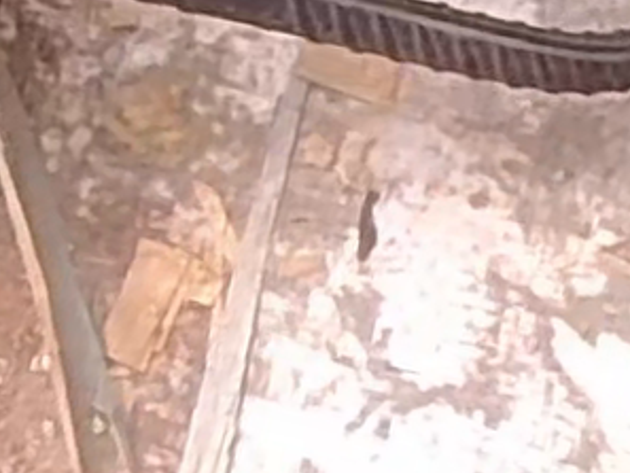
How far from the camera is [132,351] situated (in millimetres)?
394

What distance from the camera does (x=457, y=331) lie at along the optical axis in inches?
15.96

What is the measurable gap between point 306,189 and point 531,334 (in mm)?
76

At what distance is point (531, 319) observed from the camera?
1.336ft

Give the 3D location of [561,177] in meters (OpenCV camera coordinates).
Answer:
(0.071, -0.017, 0.420)

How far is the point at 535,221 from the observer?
416mm

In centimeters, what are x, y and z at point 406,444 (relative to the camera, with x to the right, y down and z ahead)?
(2.5, 5.8, 39.6)

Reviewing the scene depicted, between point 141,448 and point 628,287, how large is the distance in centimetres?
14.6

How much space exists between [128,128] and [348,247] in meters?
0.073

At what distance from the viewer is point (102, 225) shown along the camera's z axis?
40.6 centimetres

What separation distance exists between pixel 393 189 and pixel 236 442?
8.7cm

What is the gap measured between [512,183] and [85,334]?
13.0 centimetres

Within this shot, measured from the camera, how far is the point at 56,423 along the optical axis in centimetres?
39.1

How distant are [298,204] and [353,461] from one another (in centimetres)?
7.6

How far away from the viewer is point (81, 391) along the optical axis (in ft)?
1.269

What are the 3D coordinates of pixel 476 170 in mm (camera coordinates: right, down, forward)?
(47, -19, 419)

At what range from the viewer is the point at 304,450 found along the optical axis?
1.289 feet

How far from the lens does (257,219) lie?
1.344ft
